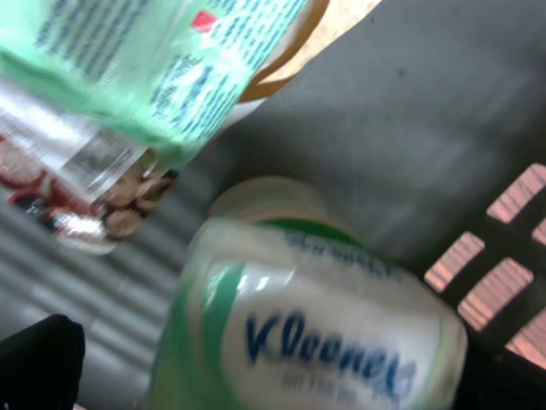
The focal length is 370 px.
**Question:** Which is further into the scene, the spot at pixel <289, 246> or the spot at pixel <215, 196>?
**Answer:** The spot at pixel <215, 196>.

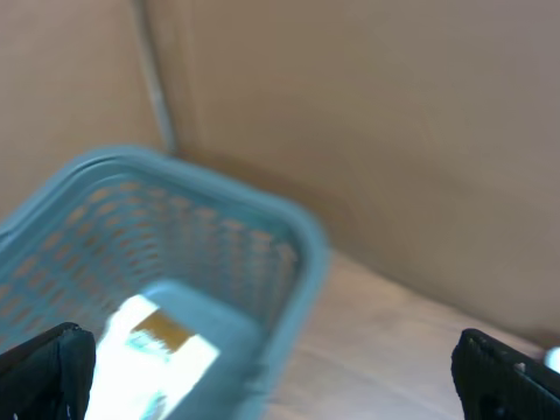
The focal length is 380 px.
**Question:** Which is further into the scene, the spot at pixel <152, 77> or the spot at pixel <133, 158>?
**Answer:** The spot at pixel <152, 77>.

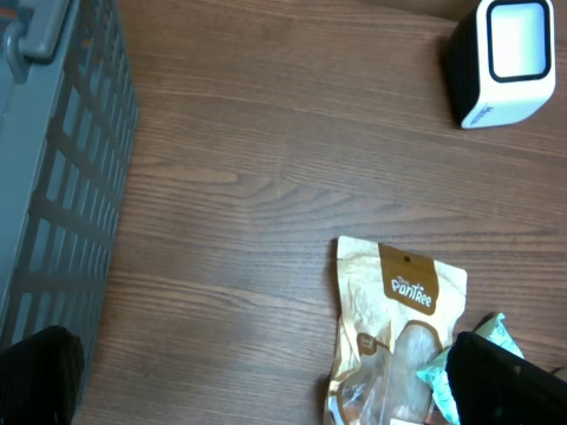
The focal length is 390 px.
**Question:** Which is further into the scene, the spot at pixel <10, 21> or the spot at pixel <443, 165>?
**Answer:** The spot at pixel <443, 165>.

